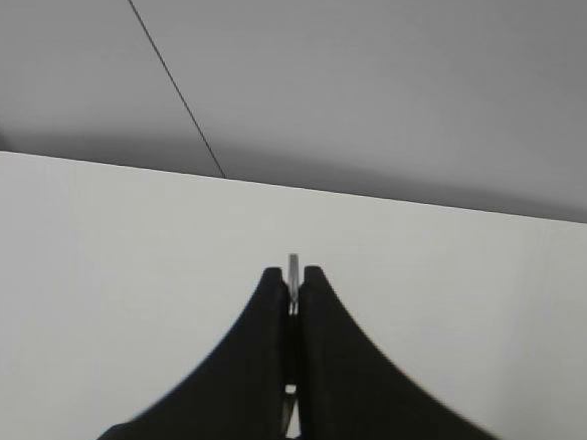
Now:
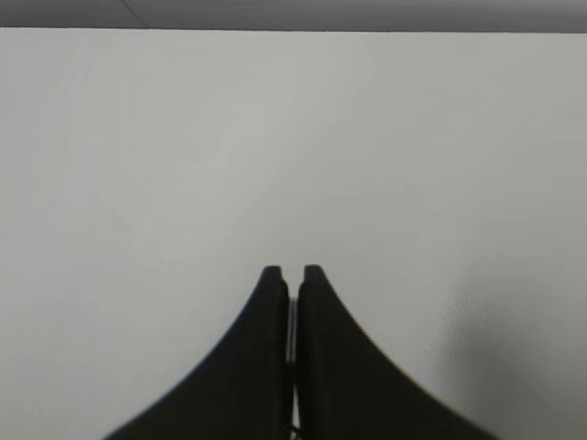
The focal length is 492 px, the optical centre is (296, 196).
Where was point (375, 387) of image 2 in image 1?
on the gripper
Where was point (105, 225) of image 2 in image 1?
[200, 337]
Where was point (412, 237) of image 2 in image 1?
[483, 360]
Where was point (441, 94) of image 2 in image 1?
[490, 250]
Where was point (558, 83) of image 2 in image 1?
[579, 249]
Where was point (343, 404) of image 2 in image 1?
on the gripper
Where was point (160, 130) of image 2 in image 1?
[248, 258]
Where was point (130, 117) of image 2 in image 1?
[219, 245]
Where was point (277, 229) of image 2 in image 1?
hidden
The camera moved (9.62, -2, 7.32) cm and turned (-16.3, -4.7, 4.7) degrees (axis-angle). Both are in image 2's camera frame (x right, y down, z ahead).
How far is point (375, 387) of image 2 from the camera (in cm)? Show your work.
Same point in image 1: it moves with the camera, so can't triangulate
Depth by eye ~ 7.1 cm
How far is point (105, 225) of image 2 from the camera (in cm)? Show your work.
Same point in image 1: (200, 337)
Lens distortion: small
With the camera's turn undone = (200, 337) rotated by (16.3, 4.7, -4.7) degrees = (250, 198)
Disparity in x = 250 - 105 = 145 px
Pixels from centre = 250 - 296 = -46 px
Depth = (focal length * move right - pixels from centre * move ahead) / disparity = (492 * 9.62 - (-46) * 7.32) / 145 = (4733.04 - (-336.72)) / 145 = 5069.76 / 145 = 35.0 cm
